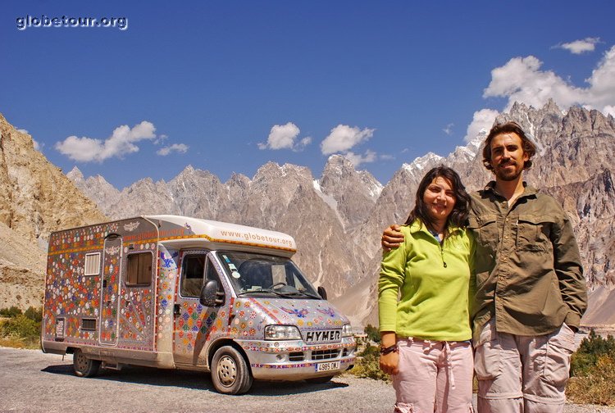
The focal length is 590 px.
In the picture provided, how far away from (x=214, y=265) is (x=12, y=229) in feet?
171

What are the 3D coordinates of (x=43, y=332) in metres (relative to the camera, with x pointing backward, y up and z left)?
(-12.43, -2.66, 5.59)

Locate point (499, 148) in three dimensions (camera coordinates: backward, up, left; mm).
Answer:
(-4074, 400, -1332)

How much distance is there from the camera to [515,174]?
4.02 m

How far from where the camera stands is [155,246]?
10094 millimetres

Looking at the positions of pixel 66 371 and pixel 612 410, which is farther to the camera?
pixel 66 371

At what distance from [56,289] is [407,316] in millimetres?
10303

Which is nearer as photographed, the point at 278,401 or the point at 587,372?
the point at 278,401

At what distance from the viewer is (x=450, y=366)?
3.79 metres

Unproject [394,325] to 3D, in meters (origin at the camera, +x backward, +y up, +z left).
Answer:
(-3.84, -0.78, -0.57)

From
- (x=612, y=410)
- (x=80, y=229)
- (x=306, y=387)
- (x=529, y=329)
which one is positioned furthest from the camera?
(x=80, y=229)

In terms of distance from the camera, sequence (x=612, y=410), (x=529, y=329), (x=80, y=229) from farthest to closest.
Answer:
1. (x=80, y=229)
2. (x=612, y=410)
3. (x=529, y=329)

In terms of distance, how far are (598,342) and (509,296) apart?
75.6 ft

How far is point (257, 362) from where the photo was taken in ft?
27.7

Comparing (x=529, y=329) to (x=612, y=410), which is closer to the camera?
(x=529, y=329)

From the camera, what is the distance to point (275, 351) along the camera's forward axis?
834 centimetres

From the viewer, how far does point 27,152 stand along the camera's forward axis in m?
63.2

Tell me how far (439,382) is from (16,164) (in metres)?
64.4

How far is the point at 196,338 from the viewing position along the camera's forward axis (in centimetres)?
922

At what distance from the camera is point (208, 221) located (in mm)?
9727

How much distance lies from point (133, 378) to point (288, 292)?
3.77 meters

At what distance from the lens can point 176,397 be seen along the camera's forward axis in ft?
28.5

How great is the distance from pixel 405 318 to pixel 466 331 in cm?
41
